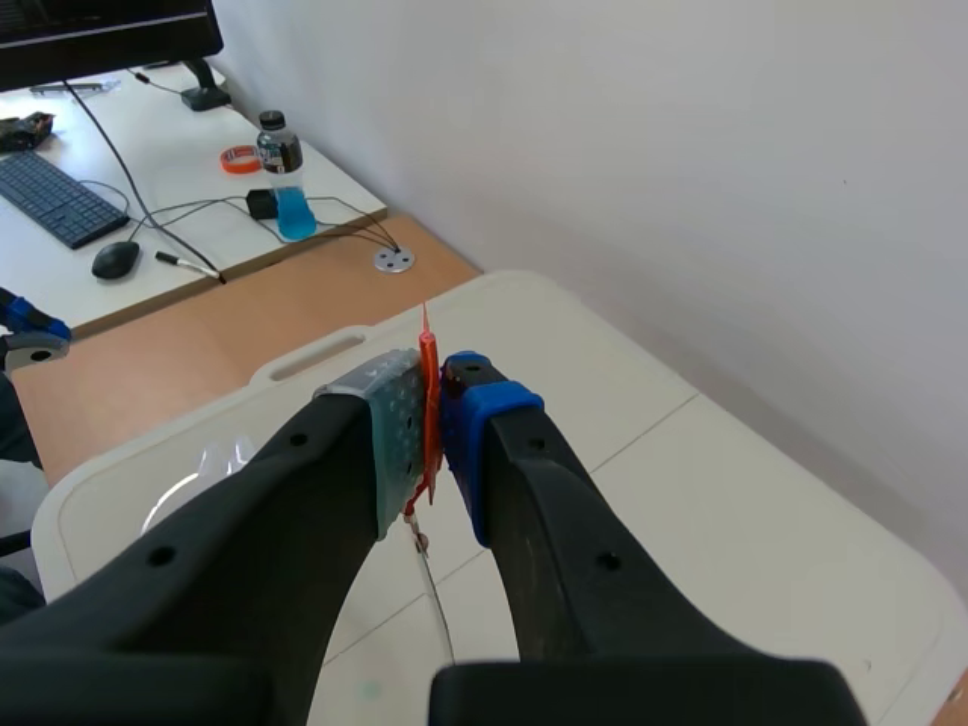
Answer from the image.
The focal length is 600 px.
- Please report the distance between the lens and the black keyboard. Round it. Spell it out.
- Forty-five inches
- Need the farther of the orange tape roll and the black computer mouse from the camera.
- The orange tape roll
